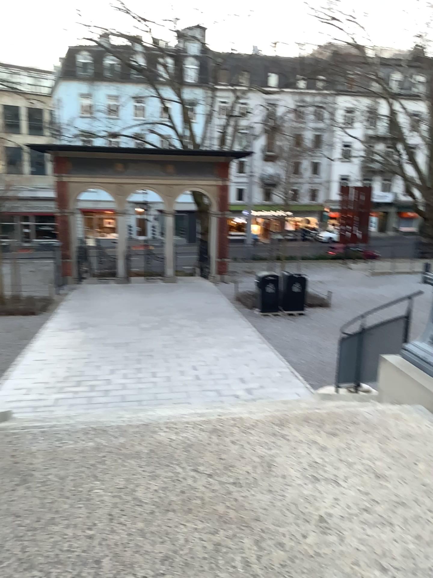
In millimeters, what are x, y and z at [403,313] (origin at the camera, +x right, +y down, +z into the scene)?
(1836, 304, 4676)

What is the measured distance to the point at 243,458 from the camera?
289 centimetres

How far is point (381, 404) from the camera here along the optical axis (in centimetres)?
372

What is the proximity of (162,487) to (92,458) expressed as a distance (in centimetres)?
52

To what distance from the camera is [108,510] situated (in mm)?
2383

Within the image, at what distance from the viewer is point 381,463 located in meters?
2.87

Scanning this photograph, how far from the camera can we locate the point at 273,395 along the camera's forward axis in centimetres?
408

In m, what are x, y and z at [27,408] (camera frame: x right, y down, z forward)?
(-1.40, 0.93, 3.55)

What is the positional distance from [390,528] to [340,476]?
0.45m

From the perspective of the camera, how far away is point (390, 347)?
453cm

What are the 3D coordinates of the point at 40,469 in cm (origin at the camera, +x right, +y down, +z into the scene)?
(-100, 107, 273)

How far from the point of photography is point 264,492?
8.40 feet

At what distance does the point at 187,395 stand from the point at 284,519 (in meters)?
1.67

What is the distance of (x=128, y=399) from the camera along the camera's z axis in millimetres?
3727

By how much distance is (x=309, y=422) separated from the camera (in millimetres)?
3354

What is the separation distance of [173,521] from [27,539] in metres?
0.67
